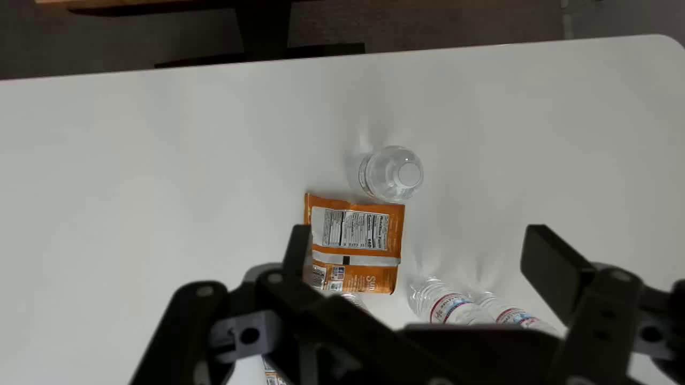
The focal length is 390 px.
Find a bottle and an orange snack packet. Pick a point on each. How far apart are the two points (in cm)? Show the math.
Bottle: pixel (391, 169), depth ~ 41.1 cm
Orange snack packet: pixel (355, 229), depth ~ 55.5 cm
Gap in the image plane ~ 8.2 cm
Depth gap = 55.5 - 41.1 = 14.4 cm
Distance = sqrt(gap in the image plane**2 + depth gap**2) = sqrt(8.2**2 + 14.4**2) = 16.6 cm
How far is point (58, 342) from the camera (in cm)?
52.0
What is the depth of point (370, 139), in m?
0.577
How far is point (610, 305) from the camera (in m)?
0.095
